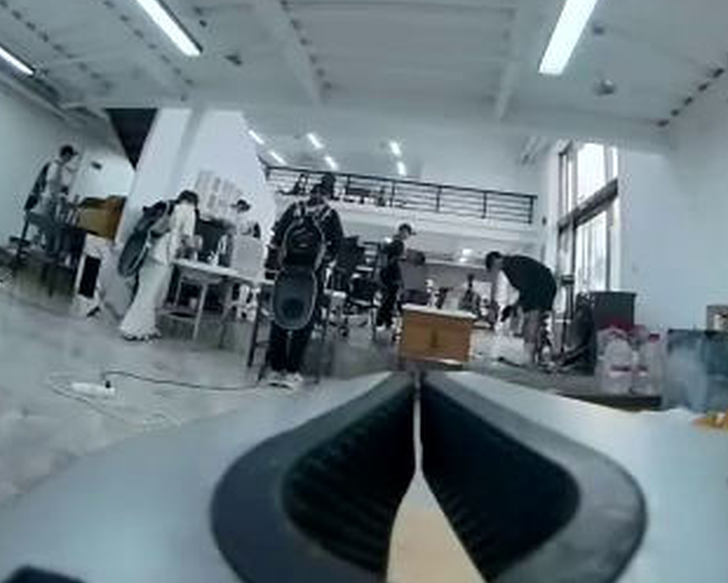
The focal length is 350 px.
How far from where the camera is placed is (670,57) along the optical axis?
1719 millimetres

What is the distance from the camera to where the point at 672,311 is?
9.279 ft

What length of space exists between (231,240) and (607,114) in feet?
14.340

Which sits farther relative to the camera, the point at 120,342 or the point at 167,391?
the point at 120,342

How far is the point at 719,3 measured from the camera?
3.504 ft

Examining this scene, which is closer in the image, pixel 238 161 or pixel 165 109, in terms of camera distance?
pixel 165 109

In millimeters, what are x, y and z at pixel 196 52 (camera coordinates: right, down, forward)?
(-1582, -2007, 2546)

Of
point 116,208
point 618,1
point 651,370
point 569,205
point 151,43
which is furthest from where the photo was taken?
point 569,205

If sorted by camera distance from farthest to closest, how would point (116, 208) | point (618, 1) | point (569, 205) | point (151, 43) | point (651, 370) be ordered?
point (569, 205) > point (116, 208) > point (151, 43) > point (651, 370) > point (618, 1)

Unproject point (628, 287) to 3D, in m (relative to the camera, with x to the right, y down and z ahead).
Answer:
(3.213, 0.119, 3.695)

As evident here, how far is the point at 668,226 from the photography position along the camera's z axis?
2855 mm

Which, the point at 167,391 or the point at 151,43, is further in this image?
the point at 151,43

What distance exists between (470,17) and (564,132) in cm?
160.3

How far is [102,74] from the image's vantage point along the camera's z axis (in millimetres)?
3653

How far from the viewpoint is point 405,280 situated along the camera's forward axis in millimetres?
4237

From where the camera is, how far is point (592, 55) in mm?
1991

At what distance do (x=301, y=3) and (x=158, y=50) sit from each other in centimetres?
206.3

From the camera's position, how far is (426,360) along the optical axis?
114.49 inches

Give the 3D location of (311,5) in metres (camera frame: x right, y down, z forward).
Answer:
(-0.486, -2.163, 2.150)

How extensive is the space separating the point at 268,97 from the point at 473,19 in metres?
2.429

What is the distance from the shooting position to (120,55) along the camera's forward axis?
9.965 ft

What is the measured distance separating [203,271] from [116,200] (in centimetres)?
190.9

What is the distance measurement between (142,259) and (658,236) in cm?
514.9
